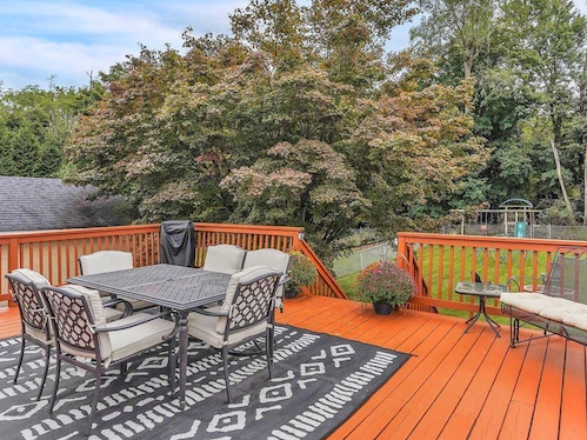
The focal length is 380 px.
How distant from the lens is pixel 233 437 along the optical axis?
211 cm

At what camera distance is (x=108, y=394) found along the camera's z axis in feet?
8.47

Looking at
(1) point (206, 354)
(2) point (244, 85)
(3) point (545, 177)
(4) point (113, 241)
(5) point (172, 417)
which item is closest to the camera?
(5) point (172, 417)

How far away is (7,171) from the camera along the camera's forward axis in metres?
16.4

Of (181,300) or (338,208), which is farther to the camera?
(338,208)

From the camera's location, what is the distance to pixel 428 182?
28.1 feet

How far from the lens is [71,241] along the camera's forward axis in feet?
16.9

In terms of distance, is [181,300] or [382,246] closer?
[181,300]

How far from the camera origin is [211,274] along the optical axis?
3626 millimetres

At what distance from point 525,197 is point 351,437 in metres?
21.8

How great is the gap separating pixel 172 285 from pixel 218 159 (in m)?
5.19

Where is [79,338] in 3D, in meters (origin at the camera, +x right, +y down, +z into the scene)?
(-1.28, 0.71, 2.27)

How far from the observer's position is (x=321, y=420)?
88.9 inches

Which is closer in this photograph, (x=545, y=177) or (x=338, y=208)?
(x=338, y=208)

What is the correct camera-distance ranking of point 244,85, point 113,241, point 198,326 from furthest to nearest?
point 244,85
point 113,241
point 198,326

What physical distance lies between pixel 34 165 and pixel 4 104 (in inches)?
552

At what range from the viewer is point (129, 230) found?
18.8ft

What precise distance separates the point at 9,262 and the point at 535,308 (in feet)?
18.1

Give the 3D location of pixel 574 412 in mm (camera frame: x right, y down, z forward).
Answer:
(1759, 1203, 2330)

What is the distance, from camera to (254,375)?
288 centimetres

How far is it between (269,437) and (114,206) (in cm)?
1115

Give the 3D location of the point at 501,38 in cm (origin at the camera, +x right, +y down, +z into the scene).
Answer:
(1121, -978, 2012)

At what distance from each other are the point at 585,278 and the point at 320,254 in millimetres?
5471
